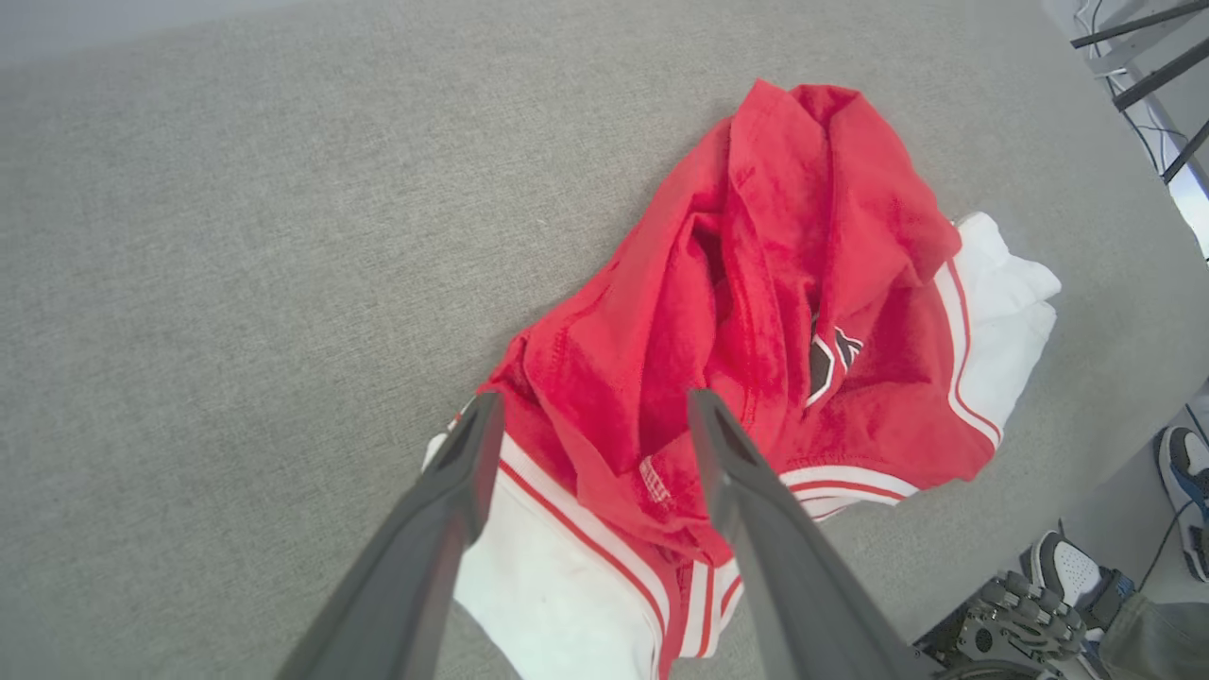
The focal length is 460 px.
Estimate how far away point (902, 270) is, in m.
0.233
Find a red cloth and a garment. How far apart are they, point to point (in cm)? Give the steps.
Red cloth: at (782, 253), depth ≈ 22.4 cm
Garment: at (795, 291), depth ≈ 21.7 cm
Difference across the image ≈ 1.9 cm
Depth difference = 22.4 − 21.7 = 0.7 cm
Total distance = √(difference across the image² + depth difference²) = √(1.9² + 0.7²) = 2.0 cm
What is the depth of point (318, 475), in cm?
19.9
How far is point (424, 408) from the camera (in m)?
0.214
